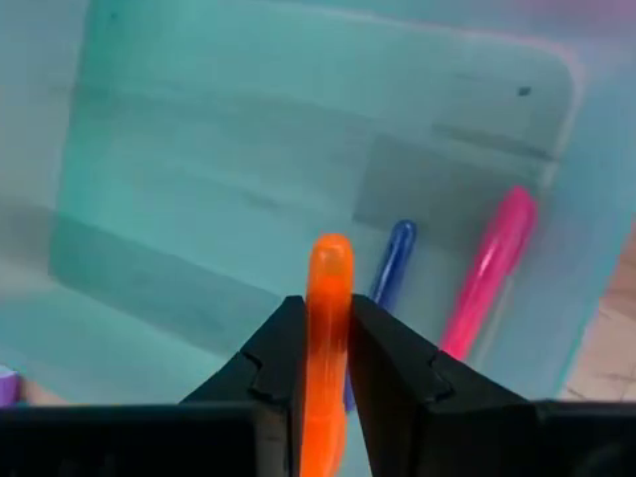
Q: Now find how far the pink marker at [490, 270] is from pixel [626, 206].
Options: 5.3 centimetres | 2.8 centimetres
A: 5.3 centimetres
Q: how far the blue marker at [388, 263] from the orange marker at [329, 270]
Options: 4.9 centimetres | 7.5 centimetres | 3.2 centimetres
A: 7.5 centimetres
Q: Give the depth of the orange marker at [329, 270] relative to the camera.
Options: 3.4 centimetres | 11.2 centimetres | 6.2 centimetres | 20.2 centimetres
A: 11.2 centimetres
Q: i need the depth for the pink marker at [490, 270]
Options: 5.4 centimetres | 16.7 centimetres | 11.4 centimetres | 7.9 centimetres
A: 16.7 centimetres
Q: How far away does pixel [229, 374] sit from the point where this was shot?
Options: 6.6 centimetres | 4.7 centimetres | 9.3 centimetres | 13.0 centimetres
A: 6.6 centimetres
